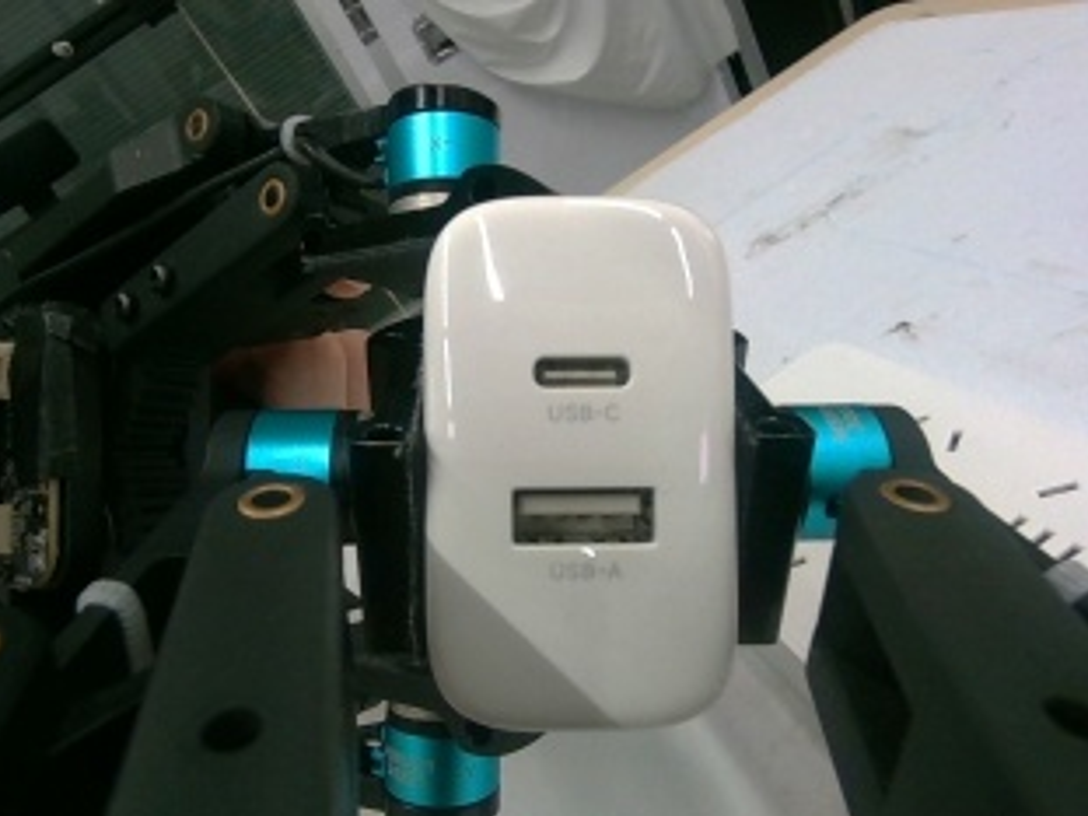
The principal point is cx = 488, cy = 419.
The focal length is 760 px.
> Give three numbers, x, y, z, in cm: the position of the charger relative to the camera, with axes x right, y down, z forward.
(0.9, 0.0, 8.0)
